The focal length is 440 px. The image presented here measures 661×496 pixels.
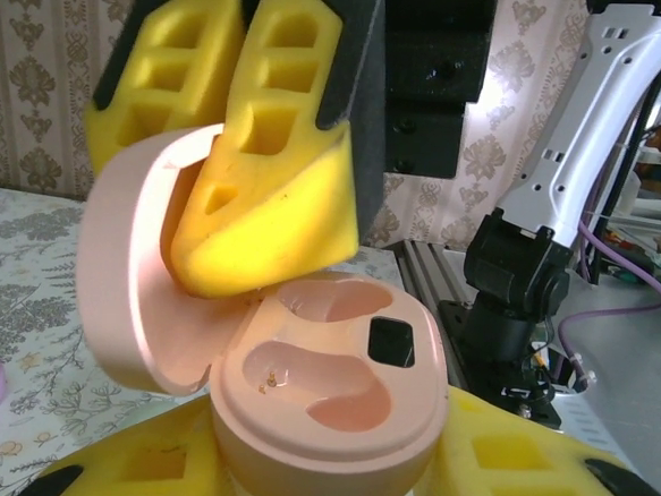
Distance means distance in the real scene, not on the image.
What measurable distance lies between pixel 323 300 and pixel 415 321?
0.063 feet

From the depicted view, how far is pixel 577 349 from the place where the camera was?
52.0 cm

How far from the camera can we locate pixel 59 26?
63.1 cm

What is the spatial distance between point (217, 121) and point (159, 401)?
30.7cm

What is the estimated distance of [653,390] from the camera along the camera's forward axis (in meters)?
0.467

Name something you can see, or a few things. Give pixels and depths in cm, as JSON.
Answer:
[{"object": "pink charging case", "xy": [331, 399], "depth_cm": 7.1}]

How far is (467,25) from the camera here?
0.381ft

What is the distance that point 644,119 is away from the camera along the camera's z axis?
0.601 m

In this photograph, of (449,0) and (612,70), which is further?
(612,70)

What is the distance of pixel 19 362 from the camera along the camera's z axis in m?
0.349

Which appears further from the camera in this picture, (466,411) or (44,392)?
(44,392)

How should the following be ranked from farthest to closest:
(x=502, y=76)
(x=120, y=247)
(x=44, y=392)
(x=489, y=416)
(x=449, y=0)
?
(x=502, y=76)
(x=44, y=392)
(x=449, y=0)
(x=489, y=416)
(x=120, y=247)

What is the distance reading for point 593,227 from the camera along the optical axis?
673 mm

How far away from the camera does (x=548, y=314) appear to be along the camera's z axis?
39.9 centimetres

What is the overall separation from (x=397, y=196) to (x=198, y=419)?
2.207 ft

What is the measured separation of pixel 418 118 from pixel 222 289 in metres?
0.079

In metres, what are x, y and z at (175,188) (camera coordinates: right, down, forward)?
(-0.024, -0.009, 0.069)

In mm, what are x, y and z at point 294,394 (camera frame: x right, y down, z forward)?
(-6, 24, 71)
